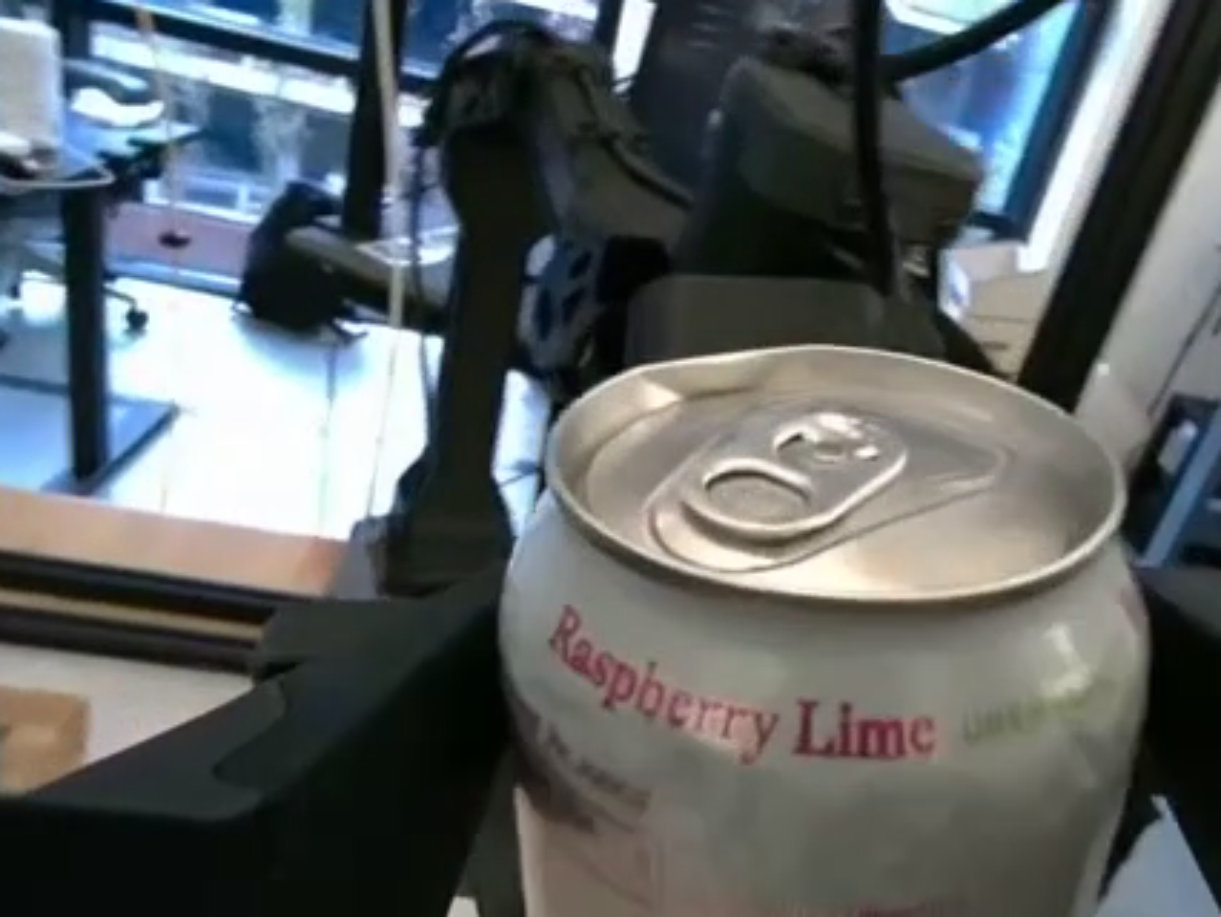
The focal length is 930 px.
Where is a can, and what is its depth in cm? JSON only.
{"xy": [824, 666], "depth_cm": 7.4}
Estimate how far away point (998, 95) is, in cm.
347.9
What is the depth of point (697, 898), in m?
0.077
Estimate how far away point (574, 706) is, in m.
0.081
